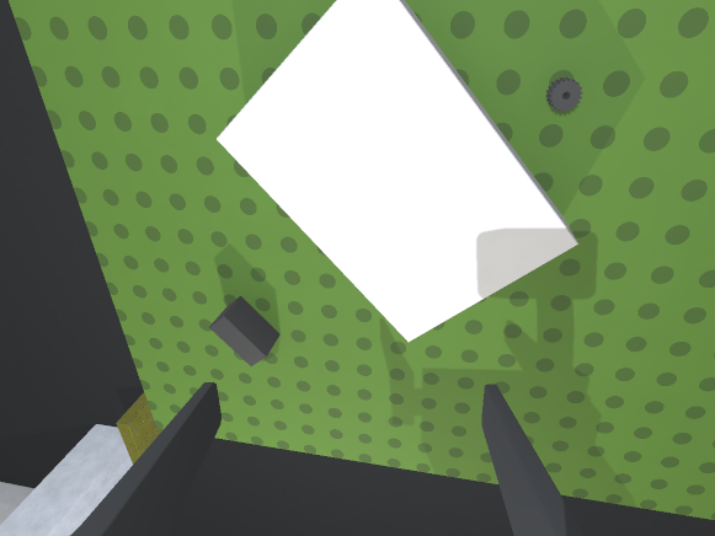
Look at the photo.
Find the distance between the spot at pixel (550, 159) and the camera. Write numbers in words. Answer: thirty-six centimetres
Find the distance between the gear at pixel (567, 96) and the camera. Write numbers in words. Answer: thirty-two centimetres
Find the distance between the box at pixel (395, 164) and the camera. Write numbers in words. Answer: thirty-three centimetres
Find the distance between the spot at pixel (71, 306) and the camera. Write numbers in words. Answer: one hundred sixty-seven centimetres
